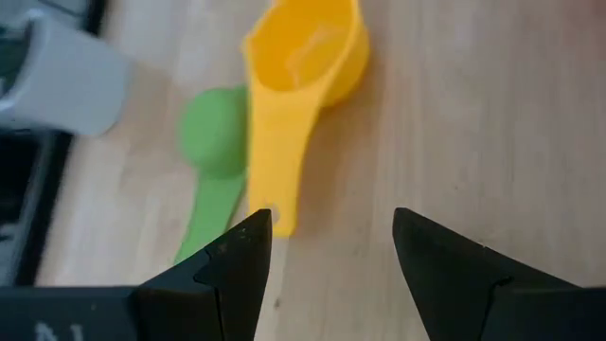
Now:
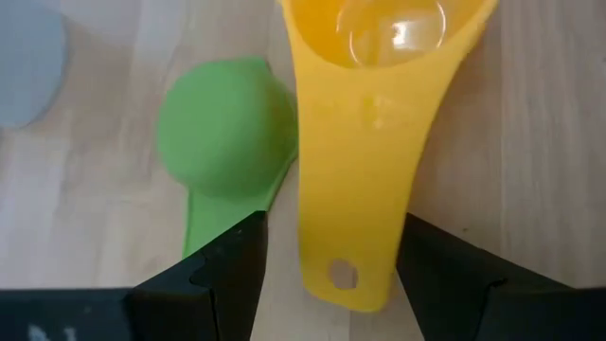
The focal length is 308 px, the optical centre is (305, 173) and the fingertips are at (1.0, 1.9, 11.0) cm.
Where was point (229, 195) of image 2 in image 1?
[220, 175]
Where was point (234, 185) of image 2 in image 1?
[221, 167]
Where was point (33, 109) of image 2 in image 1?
[107, 122]
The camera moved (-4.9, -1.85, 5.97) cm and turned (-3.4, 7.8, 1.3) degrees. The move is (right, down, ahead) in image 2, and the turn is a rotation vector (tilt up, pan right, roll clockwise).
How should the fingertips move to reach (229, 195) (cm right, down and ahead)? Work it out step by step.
Match in image 1: (220, 175)
Lens distortion: small
Without the rotation = (220, 175) rotated by (3.4, -7.8, -1.3) degrees = (173, 159)
Shift in x = 173 - 229 = -56 px
Pixels from centre = 173 - 305 = -132 px
Depth = (focal length · move right - pixels from centre · move ahead) / shift = (308 · (-4.9) - (-132) · 5.97) / (-56) = (-1509.2 - (-788.04)) / (-56) = -721.16 / (-56) = 12.9 cm
Right of the camera = (x - centre x) · depth / focal length = (229 - 305) · 12.9 / 308 = -3.2 cm
Down from the camera = (y - centre y) · depth / focal length = (195 - 173) · 12.9 / 308 = 0.9 cm
Offset = (right, down, depth) - fingertips = (-3.2, 0.9, 12.9) - (1.0, 1.9, 11.0) = (-4.2, -1.0, 1.9) cm
Between the fingers? no
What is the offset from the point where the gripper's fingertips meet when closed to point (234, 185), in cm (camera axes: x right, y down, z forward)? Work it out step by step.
Match in image 1: (221, 167)
Lens distortion: small
Without the rotation = (221, 167) rotated by (3.4, -7.8, -1.3) degrees = (173, 150)
Shift in x = 173 - 234 = -61 px
Pixels from centre = 173 - 305 = -132 px
Depth = (focal length · move right - pixels from centre · move ahead) / shift = (308 · (-4.9) - (-132) · 5.97) / (-61) = (-1509.2 - (-788.04)) / (-61) = -721.16 / (-61) = 11.8 cm
Right of the camera = (x - centre x) · depth / focal length = (234 - 305) · 11.8 / 308 = -2.7 cm
Down from the camera = (y - centre y) · depth / focal length = (185 - 173) · 11.8 / 308 = 0.5 cm
Offset = (right, down, depth) - fingertips = (-2.7, 0.5, 11.8) - (1.0, 1.9, 11.0) = (-3.7, -1.4, 0.8) cm
Between the fingers? maybe
